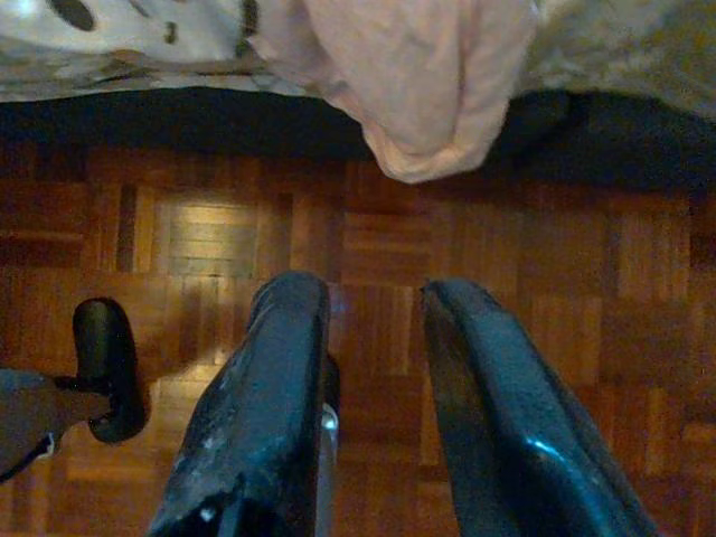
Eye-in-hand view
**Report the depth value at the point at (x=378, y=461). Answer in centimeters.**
About 68.0 cm

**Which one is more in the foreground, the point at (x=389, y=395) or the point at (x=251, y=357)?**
The point at (x=251, y=357)

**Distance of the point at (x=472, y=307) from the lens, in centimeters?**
About 7.9 cm

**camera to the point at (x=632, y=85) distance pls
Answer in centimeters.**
About 40.7 cm

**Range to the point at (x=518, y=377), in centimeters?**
About 6.3 cm

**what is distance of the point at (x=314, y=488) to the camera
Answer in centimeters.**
About 6.1 cm

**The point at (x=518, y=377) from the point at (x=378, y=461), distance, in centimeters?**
About 67.9 cm

